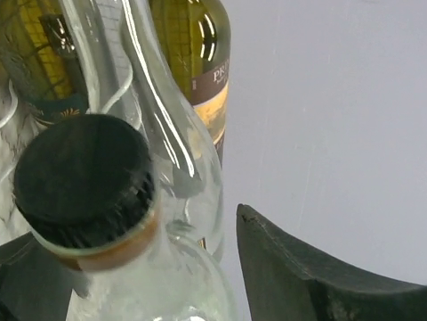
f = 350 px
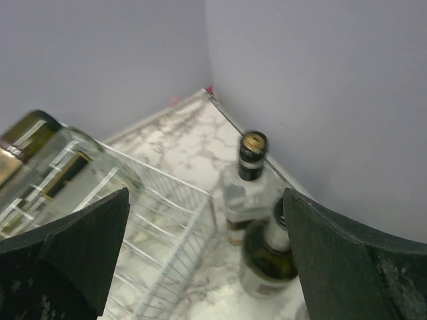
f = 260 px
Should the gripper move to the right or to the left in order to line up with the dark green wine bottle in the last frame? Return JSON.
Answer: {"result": "left"}
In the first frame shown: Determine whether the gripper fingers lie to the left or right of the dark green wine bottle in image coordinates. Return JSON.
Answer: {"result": "right"}
